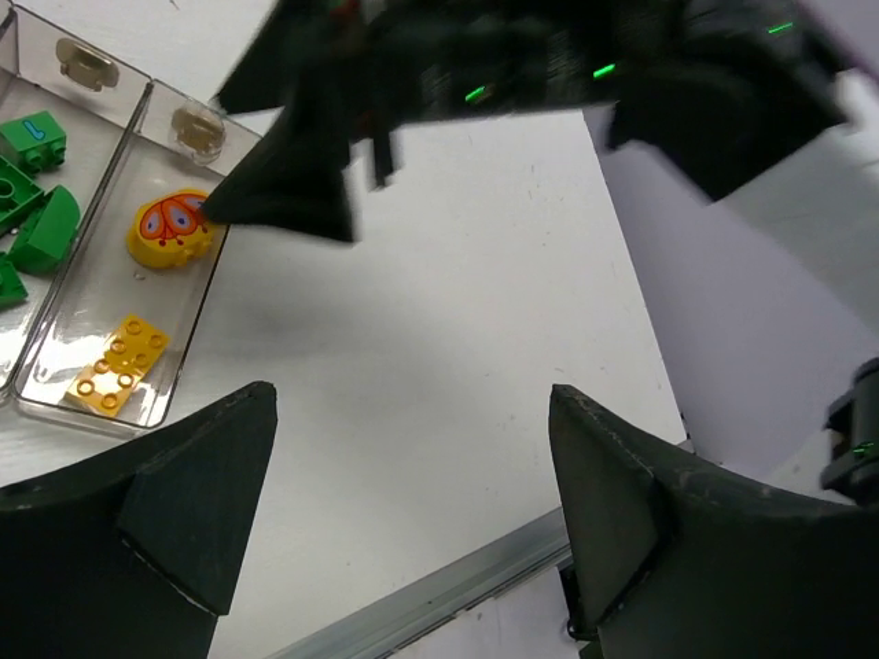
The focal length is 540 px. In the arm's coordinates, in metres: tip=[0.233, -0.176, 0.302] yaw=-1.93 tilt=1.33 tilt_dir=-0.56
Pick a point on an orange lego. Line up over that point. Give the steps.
Orange lego: pixel (107, 380)
Spot straight below the gripper: (162, 483)
Error right in the image ≈ -0.048 m
Error up in the image ≈ 0.059 m
Image right, in the arm's axes = (cos(yaw), sin(yaw)) = (cos(-1.93), sin(-1.93)) = (-0.352, -0.936)
Image up, in the arm's axes = (-sin(yaw), cos(yaw)) = (0.936, -0.352)
Move = error right × image right + error up × image up = -0.048 × (-0.352, -0.936) + 0.059 × (0.936, -0.352) = (0.072, 0.024) m
New position = tip + move = (0.233, -0.176) + (0.072, 0.024) = (0.305, -0.152) m
Distance to move = √(0.072² + 0.024²) = 0.076 m
Already lined up (within 0.02 m)? 0.076 ≥ 0.02, so no
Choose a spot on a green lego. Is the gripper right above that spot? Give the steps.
Green lego: pixel (32, 140)
Spot straight below the gripper: (162, 483)
Error right in the image ≈ -0.121 m
Error up in the image ≈ 0.199 m
Image right, in the arm's axes = (cos(yaw), sin(yaw)) = (cos(-1.93), sin(-1.93)) = (-0.352, -0.936)
Image up, in the arm's axes = (-sin(yaw), cos(yaw)) = (0.936, -0.352)
Move = error right × image right + error up × image up = -0.121 × (-0.352, -0.936) + 0.199 × (0.936, -0.352) = (0.229, 0.043) m
New position = tip + move = (0.233, -0.176) + (0.229, 0.043) = (0.462, -0.133) m
Distance to move = √(0.229² + 0.043²) = 0.233 m
Lined up (within 0.02 m)? 0.233 ≥ 0.02, so no
